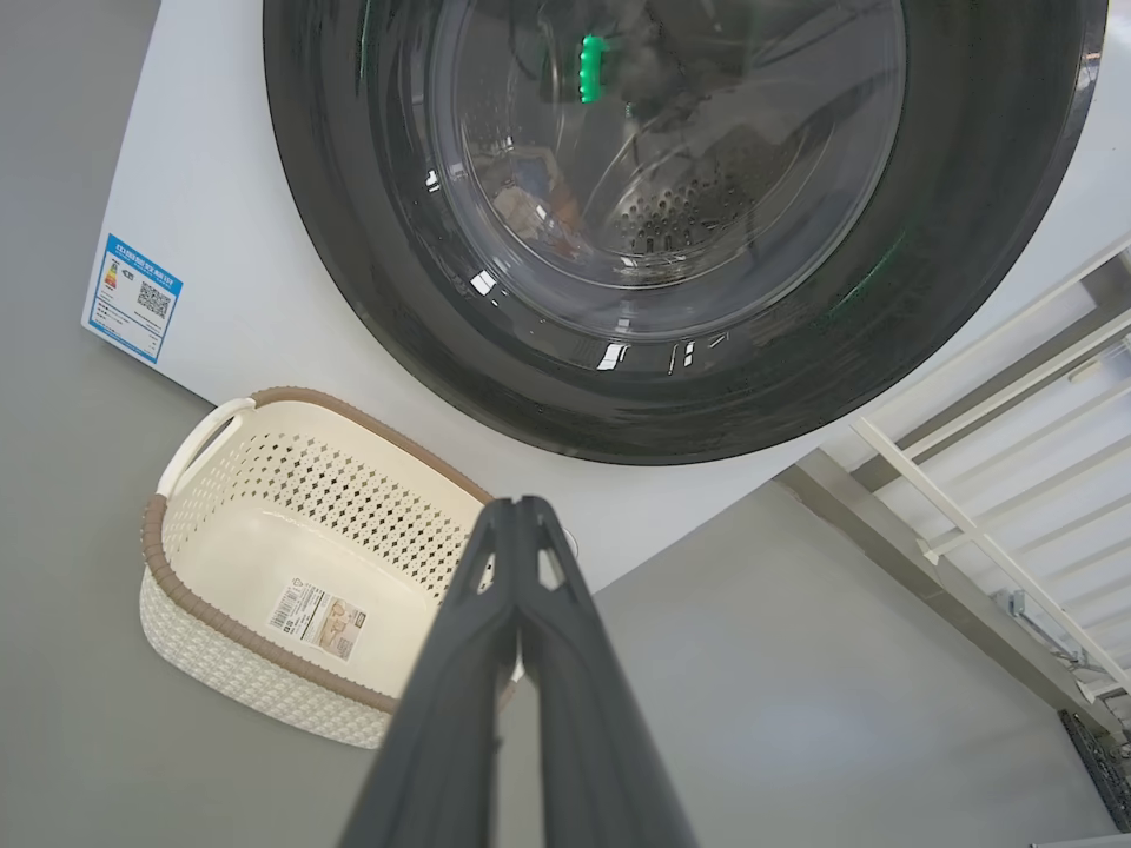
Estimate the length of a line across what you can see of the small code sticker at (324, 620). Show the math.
Real size: about 7.3 cm
Opposite edges: (279, 600), (358, 635)
Size in the image = sqrt((358 - 279)^2 + (635 - 600)^2) = 86 px
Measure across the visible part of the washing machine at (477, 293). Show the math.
Real size: about 73.0 cm
Opposite edges: (87, 293), (1039, 293)
Size in the image = 1039 - 87 = 952 px
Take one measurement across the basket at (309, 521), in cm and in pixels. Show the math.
Real size: about 22.6 cm
Opposite edges: (231, 696), (359, 411)
Size in the image = sqrt((359 - 231)^2 + (696 - 411)^2) = 312 px
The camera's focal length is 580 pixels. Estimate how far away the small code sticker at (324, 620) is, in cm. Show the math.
Distance from the camera = focal length * real size / size in the image = 580 * 7.3 / 86 = 49.2 cm
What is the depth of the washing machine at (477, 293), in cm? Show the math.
Distance from the camera = focal length * real size / size in the image = 580 * 73.0 / 952 = 44.5 cm
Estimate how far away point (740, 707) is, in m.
0.771
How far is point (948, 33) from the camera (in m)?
0.286
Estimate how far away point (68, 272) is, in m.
0.547
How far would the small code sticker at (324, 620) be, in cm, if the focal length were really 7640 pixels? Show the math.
Distance from the camera = focal length * real size / size in the image = 7640 * 7.3 / 86 = 648.5 cm
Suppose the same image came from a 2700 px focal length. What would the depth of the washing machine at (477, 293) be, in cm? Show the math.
Distance from the camera = focal length * real size / size in the image = 2700 * 73.0 / 952 = 207.0 cm
